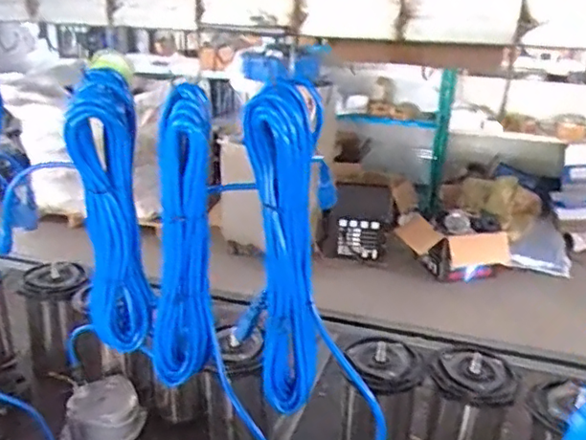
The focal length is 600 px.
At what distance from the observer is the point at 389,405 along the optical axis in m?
0.99

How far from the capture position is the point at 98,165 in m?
0.75

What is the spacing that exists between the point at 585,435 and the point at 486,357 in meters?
0.48

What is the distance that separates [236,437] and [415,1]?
29.27 inches

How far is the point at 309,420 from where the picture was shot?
3.759ft

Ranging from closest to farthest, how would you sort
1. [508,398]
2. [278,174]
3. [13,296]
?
[278,174]
[508,398]
[13,296]

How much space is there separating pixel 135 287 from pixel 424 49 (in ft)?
1.68

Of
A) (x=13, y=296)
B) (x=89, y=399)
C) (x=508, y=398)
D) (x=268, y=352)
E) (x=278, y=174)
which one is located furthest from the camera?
(x=13, y=296)

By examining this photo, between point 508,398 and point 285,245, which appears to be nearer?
point 285,245

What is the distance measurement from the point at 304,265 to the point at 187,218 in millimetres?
139

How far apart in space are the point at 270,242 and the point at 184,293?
0.15 meters

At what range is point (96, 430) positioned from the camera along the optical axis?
1057 mm

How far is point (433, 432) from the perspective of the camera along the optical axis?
101.7 centimetres

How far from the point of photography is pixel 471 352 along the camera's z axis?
0.98m

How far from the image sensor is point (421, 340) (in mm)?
1457

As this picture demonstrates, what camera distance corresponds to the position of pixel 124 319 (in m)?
0.84

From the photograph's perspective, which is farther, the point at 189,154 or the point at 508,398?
the point at 508,398

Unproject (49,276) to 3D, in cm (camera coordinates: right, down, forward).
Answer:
(-50.4, 11.8, 124.3)

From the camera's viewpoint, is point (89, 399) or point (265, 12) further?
point (89, 399)

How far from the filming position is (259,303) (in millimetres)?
712

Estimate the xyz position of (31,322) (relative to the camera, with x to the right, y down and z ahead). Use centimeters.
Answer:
(-56.3, 22.1, 129.1)

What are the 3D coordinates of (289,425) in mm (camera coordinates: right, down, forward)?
(-6, 378, 1105)

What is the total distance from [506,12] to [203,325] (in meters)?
0.51
